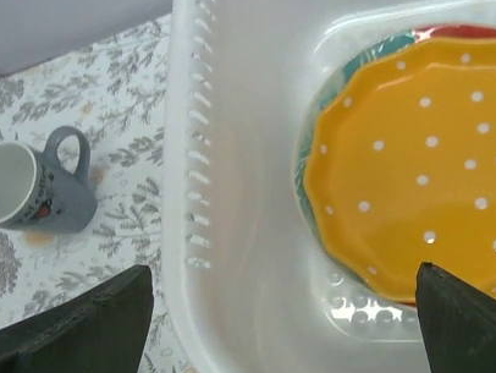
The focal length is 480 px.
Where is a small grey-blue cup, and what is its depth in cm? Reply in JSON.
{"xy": [21, 187], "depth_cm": 37.7}
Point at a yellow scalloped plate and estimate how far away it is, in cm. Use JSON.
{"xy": [461, 157], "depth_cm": 32.6}
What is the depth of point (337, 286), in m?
0.362
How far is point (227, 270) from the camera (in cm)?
26.8
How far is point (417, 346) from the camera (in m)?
0.342
